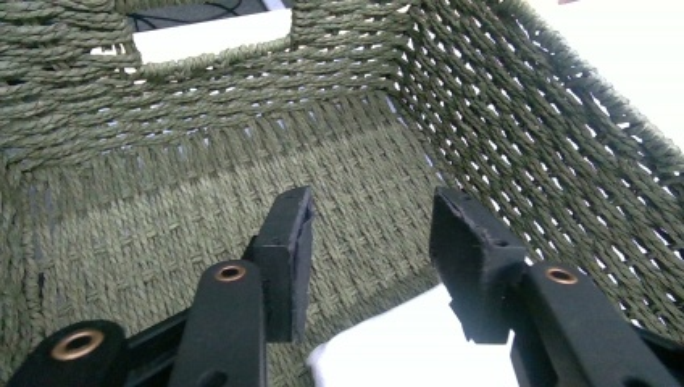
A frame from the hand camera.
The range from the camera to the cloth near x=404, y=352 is 0.169 m.
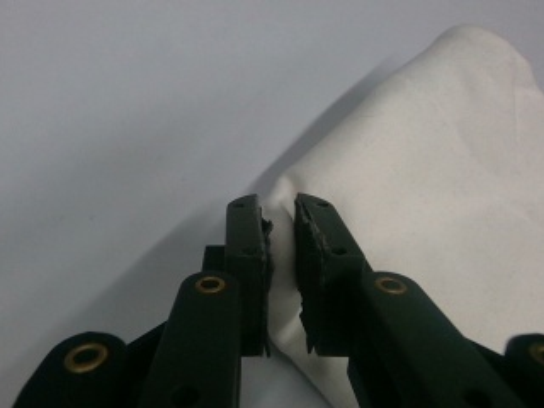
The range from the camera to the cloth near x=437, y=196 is 0.100 m.
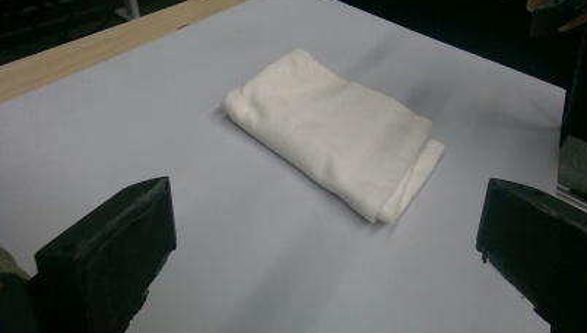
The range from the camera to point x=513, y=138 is 0.381 m.
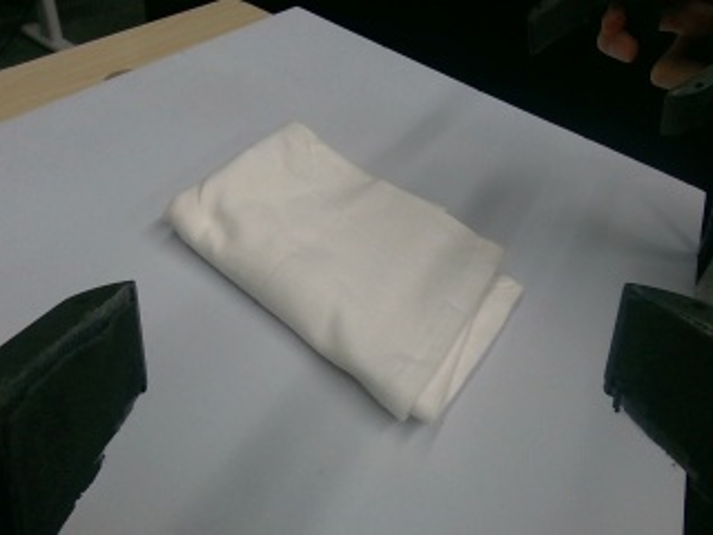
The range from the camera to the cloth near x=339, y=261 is 0.295 m.
